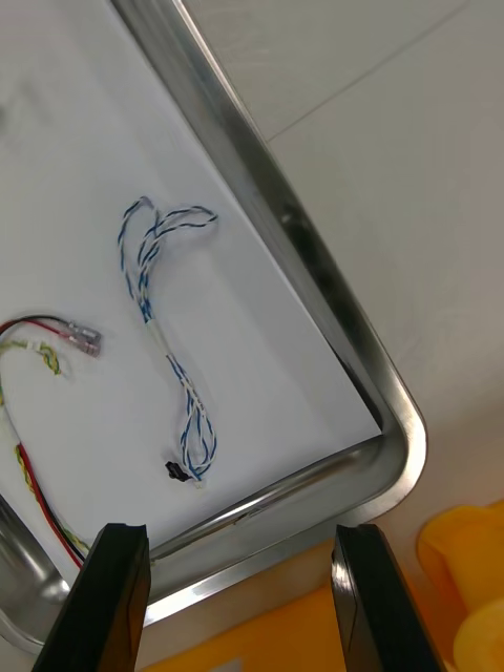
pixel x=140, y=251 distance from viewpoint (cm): 20.8
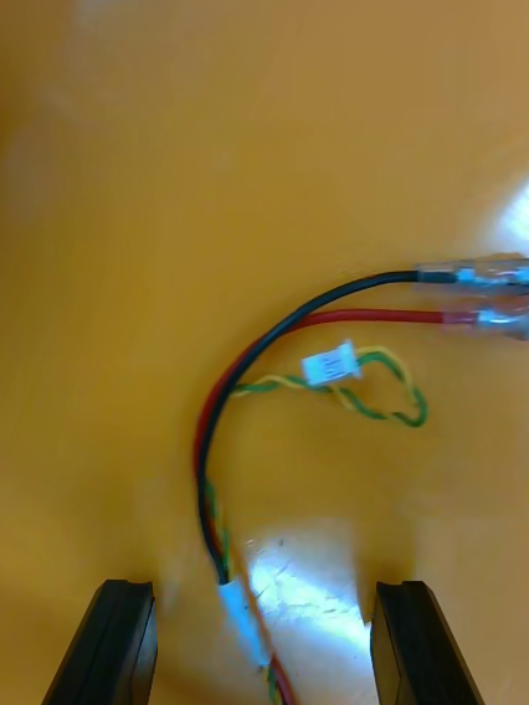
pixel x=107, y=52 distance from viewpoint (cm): 7.4
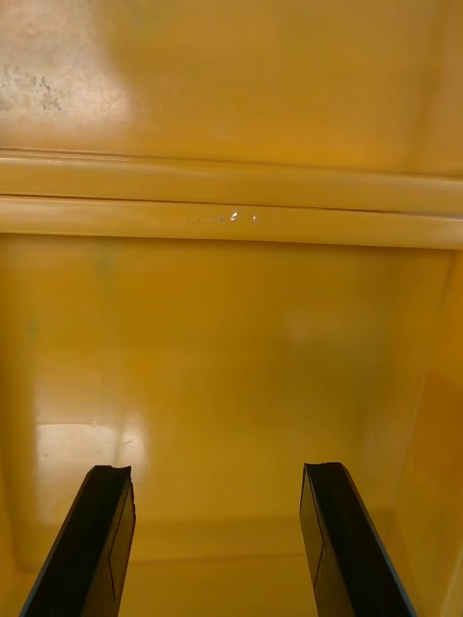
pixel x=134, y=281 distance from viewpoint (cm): 23.2
